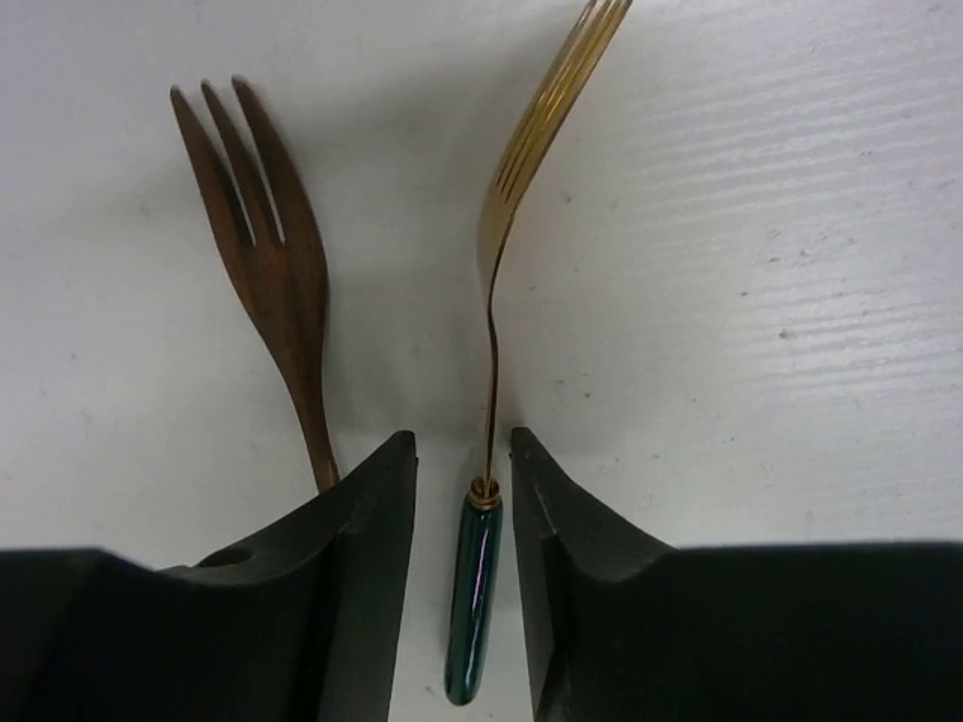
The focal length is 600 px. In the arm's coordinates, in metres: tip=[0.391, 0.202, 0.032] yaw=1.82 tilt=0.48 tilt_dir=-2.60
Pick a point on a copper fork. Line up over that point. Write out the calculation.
Copper fork: pixel (276, 263)
Where the gripper would land: (466, 432)
Gap right in the picture ≈ -0.042 m
Gap up in the picture ≈ 0.045 m
Picture right, in the arm's axes = (cos(yaw), sin(yaw)) = (cos(1.82), sin(1.82)) = (-0.247, 0.969)
Picture up, in the arm's axes = (-sin(yaw), cos(yaw)) = (-0.969, -0.247)
Move = gap right * picture right + gap up * picture up = -0.042 * (-0.247, 0.969) + 0.045 * (-0.969, -0.247) = (-0.033, -0.052) m
New position = tip + move = (0.391, 0.202) + (-0.033, -0.052) = (0.358, 0.150) m
Distance to move = sqrt((-0.033)^2 + (-0.052)^2) = 0.062 m
Already lined up (within 0.02 m)? 0.062 >= 0.02, so no
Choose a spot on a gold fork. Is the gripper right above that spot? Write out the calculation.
Gold fork: pixel (593, 30)
Where the gripper would land: (466, 432)
Gap right in the picture ≈ 0.027 m
Gap up in the picture ≈ 0.089 m
Picture right, in the arm's axes = (cos(yaw), sin(yaw)) = (cos(1.82), sin(1.82)) = (-0.247, 0.969)
Picture up, in the arm's axes = (-sin(yaw), cos(yaw)) = (-0.969, -0.247)
Move = gap right * picture right + gap up * picture up = 0.027 * (-0.247, 0.969) + 0.089 * (-0.969, -0.247) = (-0.093, 0.004) m
New position = tip + move = (0.391, 0.202) + (-0.093, 0.004) = (0.298, 0.206) m
Distance to move = sqrt((-0.093)^2 + 0.004^2) = 0.093 m
Lined up (within 0.02 m)? 0.093 >= 0.02, so no
